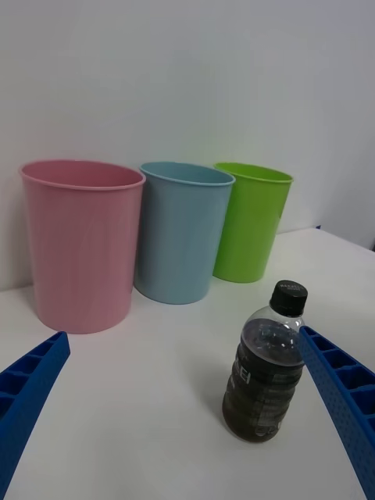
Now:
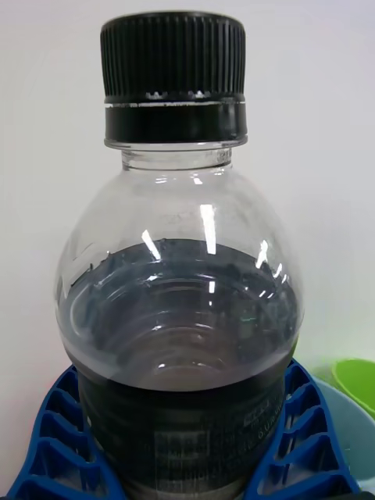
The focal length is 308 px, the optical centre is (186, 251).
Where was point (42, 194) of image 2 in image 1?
out of view
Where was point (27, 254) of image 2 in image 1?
out of view
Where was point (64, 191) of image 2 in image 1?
out of view
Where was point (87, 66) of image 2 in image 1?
out of view
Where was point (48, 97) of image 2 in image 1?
out of view
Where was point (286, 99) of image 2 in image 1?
out of view
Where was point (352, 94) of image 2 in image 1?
out of view
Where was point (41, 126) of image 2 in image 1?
out of view
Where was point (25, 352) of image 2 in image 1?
out of view
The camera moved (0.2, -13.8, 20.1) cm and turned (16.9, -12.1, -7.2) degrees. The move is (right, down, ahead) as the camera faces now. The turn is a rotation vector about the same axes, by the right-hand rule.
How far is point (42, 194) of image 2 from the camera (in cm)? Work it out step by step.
Match in image 1: out of view, so can't triangulate
Estimated depth ≈ 27.5 cm
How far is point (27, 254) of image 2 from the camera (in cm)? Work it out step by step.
Match in image 1: out of view, so can't triangulate
Estimated depth ≈ 27.7 cm
